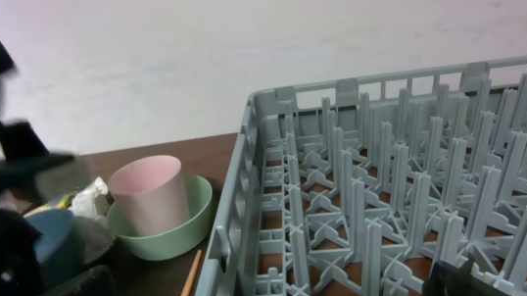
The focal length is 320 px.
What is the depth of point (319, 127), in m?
0.519
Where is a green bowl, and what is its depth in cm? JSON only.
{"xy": [162, 246], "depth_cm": 31.6}
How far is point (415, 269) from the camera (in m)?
0.282
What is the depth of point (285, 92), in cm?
49.6
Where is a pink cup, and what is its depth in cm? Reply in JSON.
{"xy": [155, 175], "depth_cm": 35.1}
